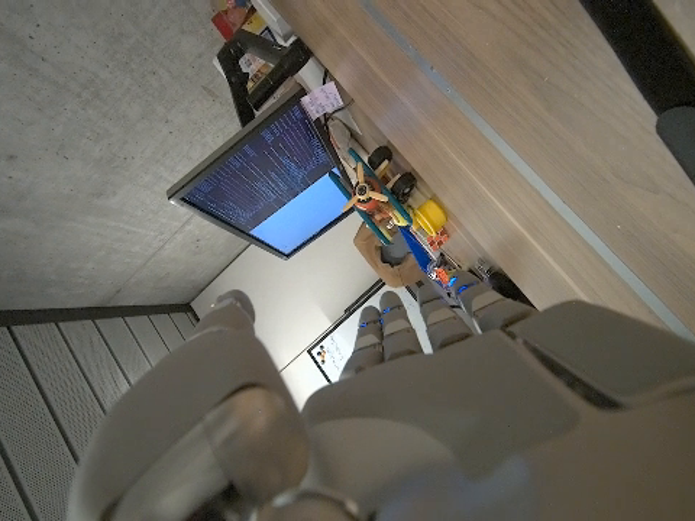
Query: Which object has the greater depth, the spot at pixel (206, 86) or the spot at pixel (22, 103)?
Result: That would be the spot at pixel (206, 86).
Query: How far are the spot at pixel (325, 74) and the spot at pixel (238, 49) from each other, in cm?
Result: Roughly 31.0 centimetres.
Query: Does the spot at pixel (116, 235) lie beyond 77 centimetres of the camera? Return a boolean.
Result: True
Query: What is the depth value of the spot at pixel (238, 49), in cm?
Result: Roughly 85.9 centimetres from the viewpoint.
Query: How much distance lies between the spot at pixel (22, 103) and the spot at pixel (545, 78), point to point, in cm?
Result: I'd say 131.1 centimetres.
